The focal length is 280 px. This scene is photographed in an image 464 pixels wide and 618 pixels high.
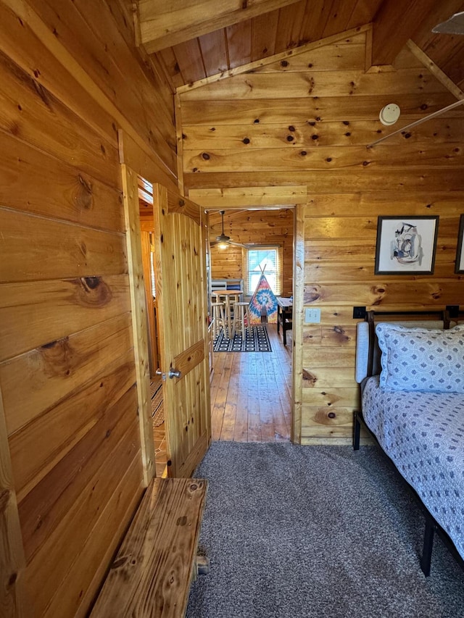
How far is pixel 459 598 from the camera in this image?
1291mm

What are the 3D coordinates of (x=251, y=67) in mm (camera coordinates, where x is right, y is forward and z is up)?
(142, 2035, 1792)

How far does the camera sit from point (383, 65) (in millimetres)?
2012

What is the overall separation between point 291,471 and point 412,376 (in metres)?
1.13

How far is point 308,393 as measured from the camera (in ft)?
7.82

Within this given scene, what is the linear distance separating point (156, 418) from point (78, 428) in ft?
6.74

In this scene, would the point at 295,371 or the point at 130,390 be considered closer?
the point at 130,390

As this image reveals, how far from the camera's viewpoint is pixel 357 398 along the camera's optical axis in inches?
93.0

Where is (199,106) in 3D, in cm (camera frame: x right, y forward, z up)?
(-25, 210, 155)

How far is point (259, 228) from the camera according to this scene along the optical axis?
7.74 meters

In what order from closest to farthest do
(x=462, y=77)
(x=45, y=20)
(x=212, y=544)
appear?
(x=45, y=20) → (x=212, y=544) → (x=462, y=77)

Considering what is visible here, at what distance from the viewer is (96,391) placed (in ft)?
3.18

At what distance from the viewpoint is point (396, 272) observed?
7.23 ft

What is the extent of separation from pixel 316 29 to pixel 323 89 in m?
0.35

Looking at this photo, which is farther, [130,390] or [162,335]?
[162,335]

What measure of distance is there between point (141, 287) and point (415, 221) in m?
2.11

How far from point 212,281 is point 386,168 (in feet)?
19.4

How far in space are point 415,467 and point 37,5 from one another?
236cm

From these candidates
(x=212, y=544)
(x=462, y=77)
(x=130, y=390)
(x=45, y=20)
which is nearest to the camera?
(x=45, y=20)

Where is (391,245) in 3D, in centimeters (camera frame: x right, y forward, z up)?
(126, 218, 51)

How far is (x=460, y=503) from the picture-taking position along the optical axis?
1.17 m

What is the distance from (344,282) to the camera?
7.36ft

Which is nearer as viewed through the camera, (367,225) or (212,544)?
(212,544)
